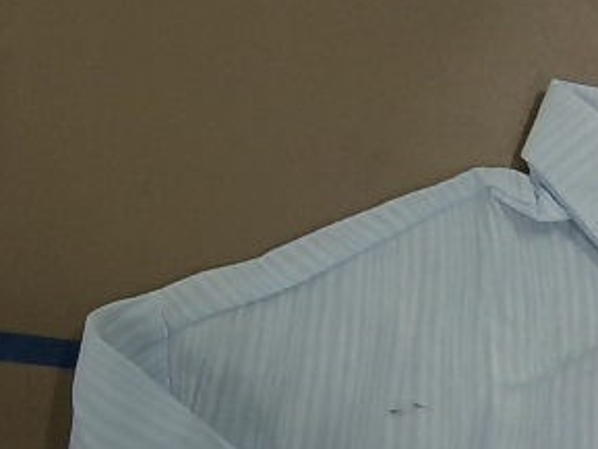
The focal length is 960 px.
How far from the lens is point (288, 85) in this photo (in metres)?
0.383

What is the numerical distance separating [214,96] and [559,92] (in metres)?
0.142

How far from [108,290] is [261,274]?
0.183 ft

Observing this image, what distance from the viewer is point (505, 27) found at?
0.407 m

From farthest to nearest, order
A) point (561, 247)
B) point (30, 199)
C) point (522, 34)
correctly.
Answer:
1. point (522, 34)
2. point (561, 247)
3. point (30, 199)

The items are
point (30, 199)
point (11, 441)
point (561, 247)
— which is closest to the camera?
point (11, 441)

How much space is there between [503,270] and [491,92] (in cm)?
7.7

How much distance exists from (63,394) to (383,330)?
0.386 ft

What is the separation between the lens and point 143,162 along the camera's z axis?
0.364m

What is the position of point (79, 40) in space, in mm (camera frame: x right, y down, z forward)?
(-84, -71, 372)

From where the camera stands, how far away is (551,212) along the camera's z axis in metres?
0.382

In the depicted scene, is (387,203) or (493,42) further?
(493,42)

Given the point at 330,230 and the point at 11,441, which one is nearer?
the point at 11,441

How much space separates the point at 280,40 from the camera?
0.387m

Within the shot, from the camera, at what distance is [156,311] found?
346mm

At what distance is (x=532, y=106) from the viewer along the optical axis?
40.0cm

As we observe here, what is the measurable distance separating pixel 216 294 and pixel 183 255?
2.0 centimetres

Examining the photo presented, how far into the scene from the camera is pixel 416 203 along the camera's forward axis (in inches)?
14.82

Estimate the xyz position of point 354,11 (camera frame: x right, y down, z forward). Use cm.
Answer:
(2.3, -8.8, 39.6)

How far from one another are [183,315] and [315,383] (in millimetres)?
54

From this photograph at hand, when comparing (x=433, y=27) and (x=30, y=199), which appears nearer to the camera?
(x=30, y=199)

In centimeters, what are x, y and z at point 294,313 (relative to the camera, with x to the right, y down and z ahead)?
(-0.1, 3.3, 35.7)

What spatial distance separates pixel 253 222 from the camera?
36.6cm
